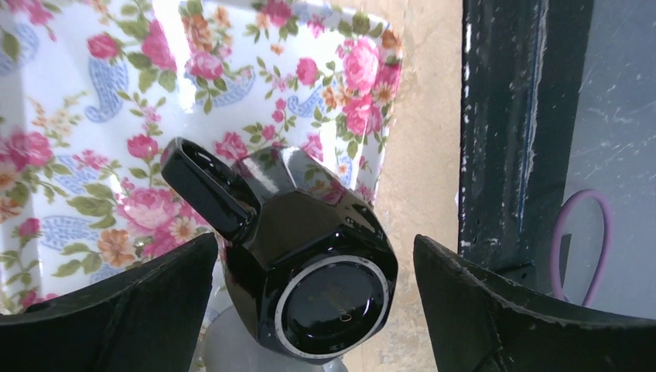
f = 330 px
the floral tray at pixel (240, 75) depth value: 19.5 centimeters
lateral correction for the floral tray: left
